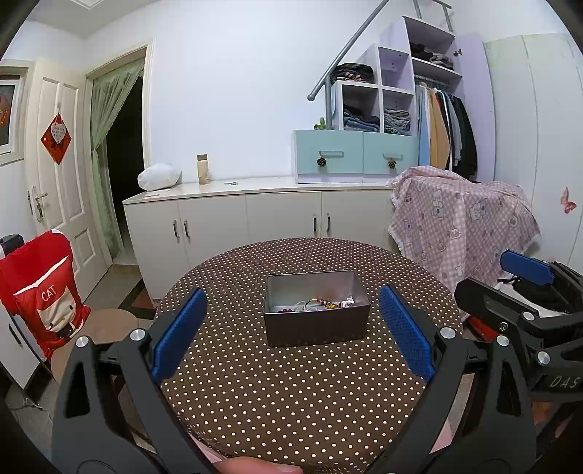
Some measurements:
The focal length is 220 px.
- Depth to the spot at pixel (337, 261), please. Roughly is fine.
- ~519 mm
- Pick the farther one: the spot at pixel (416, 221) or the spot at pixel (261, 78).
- the spot at pixel (261, 78)
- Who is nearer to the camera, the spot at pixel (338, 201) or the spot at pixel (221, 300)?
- the spot at pixel (221, 300)
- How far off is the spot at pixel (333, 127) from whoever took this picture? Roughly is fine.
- ~1178 mm
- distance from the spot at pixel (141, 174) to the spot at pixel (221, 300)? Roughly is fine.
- ~1310 mm
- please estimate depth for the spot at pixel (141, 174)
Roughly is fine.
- ~1231 mm
